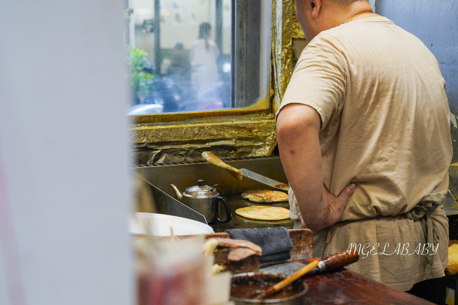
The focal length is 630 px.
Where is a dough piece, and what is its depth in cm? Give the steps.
Location: (263, 212)
Endpoints: (235, 211), (289, 214)
Size in pixels = √((289 - 235)² + (214 - 211)²) = 54 px
Real size ≈ 19.7 cm
Depth = focal length × real size / size in pixels = 630 × 19.7 / 54 = 229.8 cm
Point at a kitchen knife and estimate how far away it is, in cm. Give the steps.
Location: (321, 265)
Endpoints: (259, 271), (359, 257)
Size in pixels = √((359 - 259)² + (271 - 257)²) = 101 px
Real size ≈ 23.2 cm
Depth = focal length × real size / size in pixels = 630 × 23.2 / 101 = 144.7 cm
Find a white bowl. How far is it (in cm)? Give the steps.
Location: (165, 224)
Endpoints: (130, 226), (212, 228)
Size in pixels = √((212 - 130)² + (228 - 226)²) = 82 px
Real size ≈ 21.5 cm
Depth = focal length × real size / size in pixels = 630 × 21.5 / 82 = 165.2 cm
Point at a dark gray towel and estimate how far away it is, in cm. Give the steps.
Location: (267, 241)
Endpoints: (226, 230), (292, 248)
Size in pixels = √((292 - 226)² + (248 - 230)²) = 68 px
Real size ≈ 16.0 cm
Depth = focal length × real size / size in pixels = 630 × 16.0 / 68 = 148.2 cm
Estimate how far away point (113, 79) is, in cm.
87.4
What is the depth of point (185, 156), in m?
2.77
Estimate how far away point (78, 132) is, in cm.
87.4
